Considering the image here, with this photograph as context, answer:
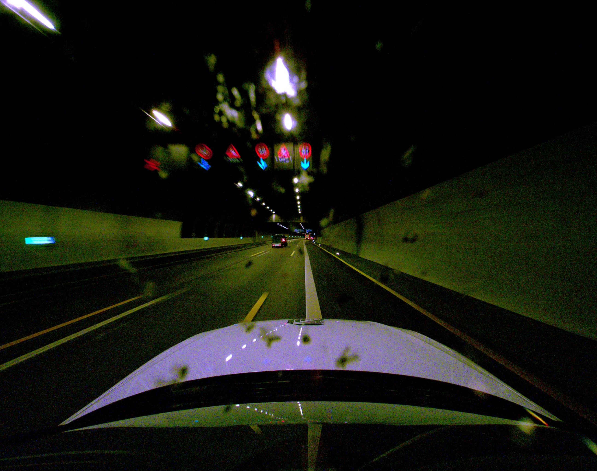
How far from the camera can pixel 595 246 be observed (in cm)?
322

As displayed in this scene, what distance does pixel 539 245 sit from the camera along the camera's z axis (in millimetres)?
3992

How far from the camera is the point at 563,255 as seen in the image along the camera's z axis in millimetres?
3600

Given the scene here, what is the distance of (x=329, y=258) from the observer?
52.9ft

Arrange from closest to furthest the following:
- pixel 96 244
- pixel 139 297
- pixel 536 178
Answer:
1. pixel 536 178
2. pixel 139 297
3. pixel 96 244

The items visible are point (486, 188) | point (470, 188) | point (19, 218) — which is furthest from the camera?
point (19, 218)

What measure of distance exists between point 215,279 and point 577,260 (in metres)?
8.95

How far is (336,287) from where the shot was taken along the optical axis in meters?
6.84

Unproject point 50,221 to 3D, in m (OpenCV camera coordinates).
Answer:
(-12.56, -0.61, 11.14)

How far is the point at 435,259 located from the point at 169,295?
7.83 meters

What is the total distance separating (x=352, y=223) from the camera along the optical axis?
18942 millimetres

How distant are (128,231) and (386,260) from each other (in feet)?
57.7

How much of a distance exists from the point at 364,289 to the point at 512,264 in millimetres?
3304

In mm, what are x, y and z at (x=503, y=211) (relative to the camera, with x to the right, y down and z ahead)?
(4193, -471, 4667)

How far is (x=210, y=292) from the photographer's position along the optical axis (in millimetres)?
6300

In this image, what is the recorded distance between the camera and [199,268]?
36.4 feet

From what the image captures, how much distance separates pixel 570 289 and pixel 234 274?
9.10 meters

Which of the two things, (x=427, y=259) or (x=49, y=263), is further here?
(x=49, y=263)

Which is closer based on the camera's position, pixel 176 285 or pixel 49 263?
pixel 176 285

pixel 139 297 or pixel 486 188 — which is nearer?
pixel 486 188

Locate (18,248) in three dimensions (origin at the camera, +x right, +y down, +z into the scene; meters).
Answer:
(-12.53, 0.63, 9.84)

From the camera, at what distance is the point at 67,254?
11809 mm

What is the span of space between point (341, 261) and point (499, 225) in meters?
9.45
